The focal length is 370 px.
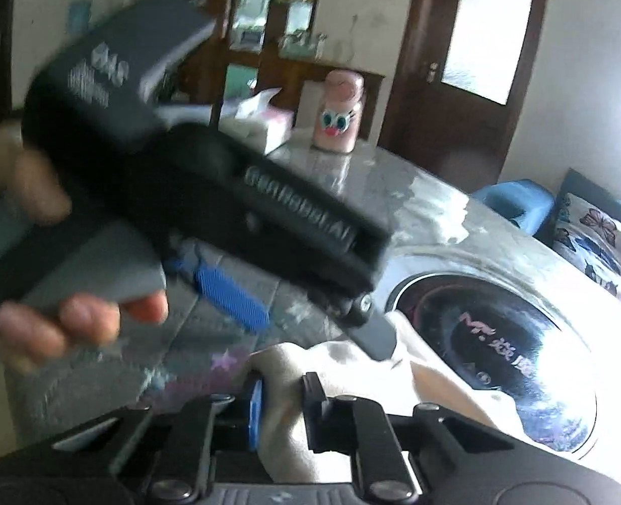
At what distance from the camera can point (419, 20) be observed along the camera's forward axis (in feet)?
6.627

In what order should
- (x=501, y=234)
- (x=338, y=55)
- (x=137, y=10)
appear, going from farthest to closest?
(x=338, y=55), (x=501, y=234), (x=137, y=10)

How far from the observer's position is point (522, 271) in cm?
44.0

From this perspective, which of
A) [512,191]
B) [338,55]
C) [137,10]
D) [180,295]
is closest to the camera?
[137,10]

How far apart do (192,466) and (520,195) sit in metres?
1.512

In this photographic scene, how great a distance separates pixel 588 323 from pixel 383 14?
8.031 feet

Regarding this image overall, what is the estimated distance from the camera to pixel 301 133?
2.517 ft

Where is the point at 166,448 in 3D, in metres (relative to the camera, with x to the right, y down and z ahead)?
(-0.028, 0.039, 0.063)

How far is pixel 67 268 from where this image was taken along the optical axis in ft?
0.380

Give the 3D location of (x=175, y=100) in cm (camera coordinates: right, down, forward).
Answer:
(-152.0, -180.0, 390.0)

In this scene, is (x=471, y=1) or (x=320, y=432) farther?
(x=471, y=1)

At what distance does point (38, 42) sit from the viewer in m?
2.669

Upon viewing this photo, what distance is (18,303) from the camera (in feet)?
0.341

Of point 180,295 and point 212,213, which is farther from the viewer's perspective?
point 180,295

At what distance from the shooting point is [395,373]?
0.224 m

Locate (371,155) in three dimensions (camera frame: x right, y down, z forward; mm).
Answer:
(123, -193, 723)

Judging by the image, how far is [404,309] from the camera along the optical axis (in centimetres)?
32.4

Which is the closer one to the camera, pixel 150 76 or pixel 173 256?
pixel 150 76

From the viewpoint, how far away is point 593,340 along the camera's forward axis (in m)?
0.346

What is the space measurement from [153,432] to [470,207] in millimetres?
617

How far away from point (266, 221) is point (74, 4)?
4.431 metres

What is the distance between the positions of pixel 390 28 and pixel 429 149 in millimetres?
866

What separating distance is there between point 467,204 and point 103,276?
0.606 metres
